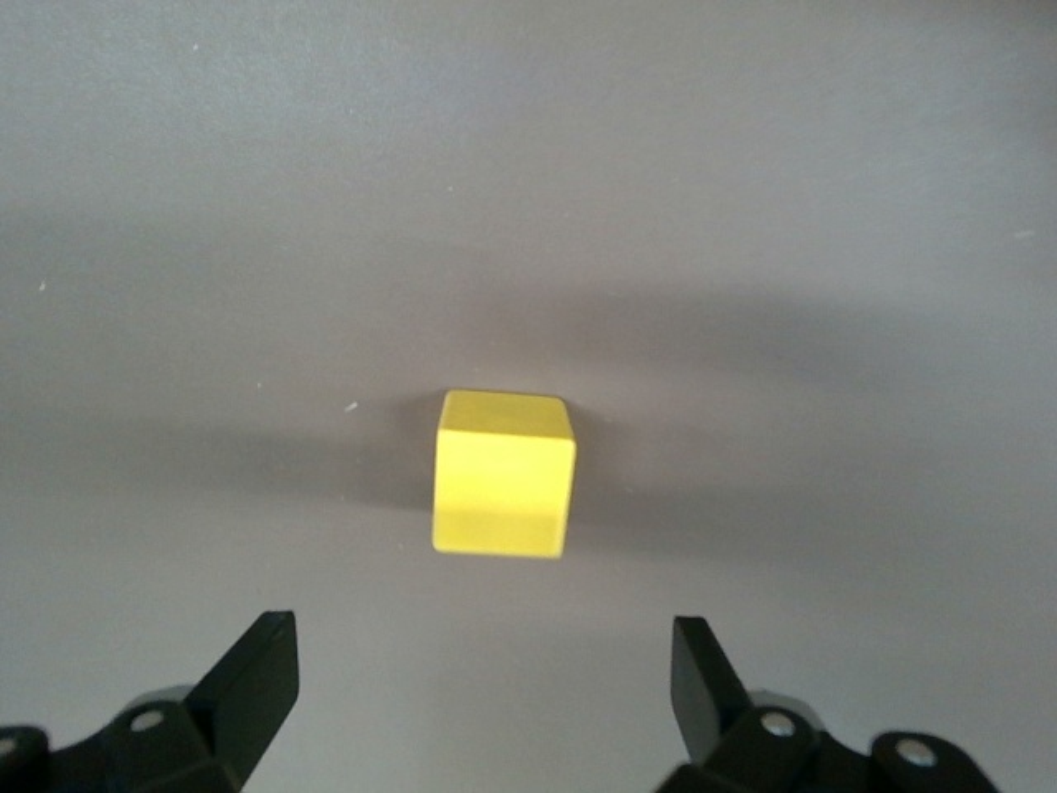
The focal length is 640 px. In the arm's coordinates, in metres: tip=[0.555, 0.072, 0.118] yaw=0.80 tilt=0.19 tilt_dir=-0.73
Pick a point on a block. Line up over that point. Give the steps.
Block: pixel (504, 473)
Going straight down, the gripper lands at: (499, 504)
Offset right in the picture ~ 0.002 m
Offset up in the picture ~ 0.013 m
Picture right, in the arm's axes = (cos(yaw), sin(yaw)) = (cos(0.80), sin(0.80)) = (0.697, 0.717)
Picture up, in the arm's axes = (-sin(yaw), cos(yaw)) = (-0.717, 0.697)
Move = offset right * picture right + offset up * picture up = 0.002 * (0.697, 0.717) + 0.013 * (-0.717, 0.697) = (-0.008, 0.010) m
New position = tip + move = (0.555, 0.072) + (-0.008, 0.010) = (0.547, 0.082) m
Length of the move = sqrt((-0.008)**2 + 0.010**2) = 0.013 m
Lined up already (within 0.02 m)? 0.013 < 0.02, so yes
